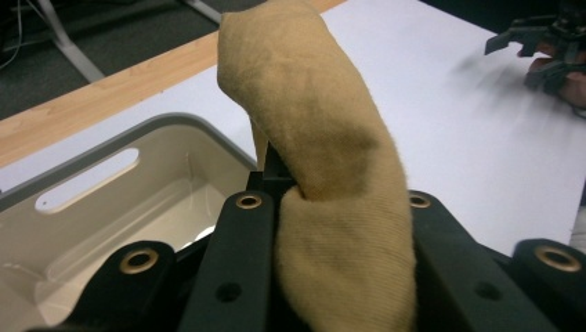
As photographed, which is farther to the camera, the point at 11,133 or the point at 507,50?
the point at 507,50

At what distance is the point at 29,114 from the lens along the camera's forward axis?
0.386 m

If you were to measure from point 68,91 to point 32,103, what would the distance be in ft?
0.444

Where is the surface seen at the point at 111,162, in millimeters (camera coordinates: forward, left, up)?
(333, 203, 4)

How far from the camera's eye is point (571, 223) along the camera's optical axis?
1.180ft

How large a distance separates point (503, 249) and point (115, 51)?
1.758 meters

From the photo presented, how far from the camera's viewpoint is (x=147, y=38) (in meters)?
1.600

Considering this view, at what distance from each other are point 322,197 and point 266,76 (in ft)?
0.129

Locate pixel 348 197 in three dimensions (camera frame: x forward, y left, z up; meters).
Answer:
(0.073, -0.014, -0.007)

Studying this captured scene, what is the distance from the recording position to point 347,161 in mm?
76

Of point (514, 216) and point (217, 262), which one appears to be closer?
point (217, 262)

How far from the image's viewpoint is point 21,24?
4.735ft

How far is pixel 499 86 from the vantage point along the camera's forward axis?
0.518m

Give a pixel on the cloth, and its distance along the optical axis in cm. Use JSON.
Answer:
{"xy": [325, 132], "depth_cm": 7.9}

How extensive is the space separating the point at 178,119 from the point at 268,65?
0.207 meters

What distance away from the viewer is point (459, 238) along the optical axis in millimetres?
67

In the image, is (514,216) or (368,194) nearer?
(368,194)

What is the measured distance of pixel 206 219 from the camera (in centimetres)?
30.7
